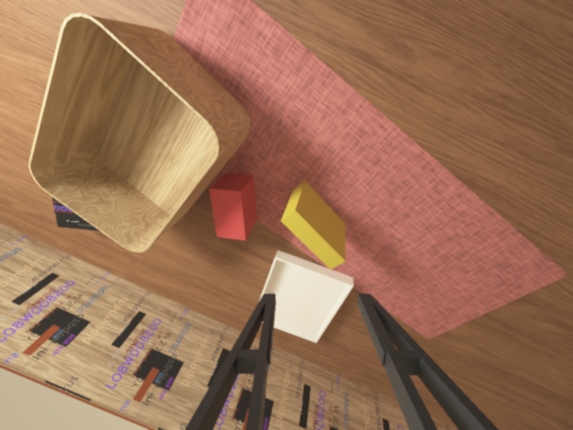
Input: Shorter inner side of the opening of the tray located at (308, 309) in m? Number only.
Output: 0.13
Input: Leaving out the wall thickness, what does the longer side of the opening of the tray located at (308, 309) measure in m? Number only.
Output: 0.16
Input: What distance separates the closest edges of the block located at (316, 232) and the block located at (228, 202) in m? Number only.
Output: 0.06
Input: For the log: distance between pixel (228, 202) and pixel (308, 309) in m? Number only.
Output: 0.27
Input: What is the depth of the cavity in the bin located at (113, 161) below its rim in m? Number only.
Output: 0.09
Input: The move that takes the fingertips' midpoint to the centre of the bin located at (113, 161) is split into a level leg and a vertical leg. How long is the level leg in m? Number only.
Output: 0.23
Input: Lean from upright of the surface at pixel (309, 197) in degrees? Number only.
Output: 0
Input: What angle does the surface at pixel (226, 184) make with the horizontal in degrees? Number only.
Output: 90
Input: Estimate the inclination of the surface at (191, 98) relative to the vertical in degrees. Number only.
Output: 0
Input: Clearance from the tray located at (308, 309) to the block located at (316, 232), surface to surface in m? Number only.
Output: 0.07
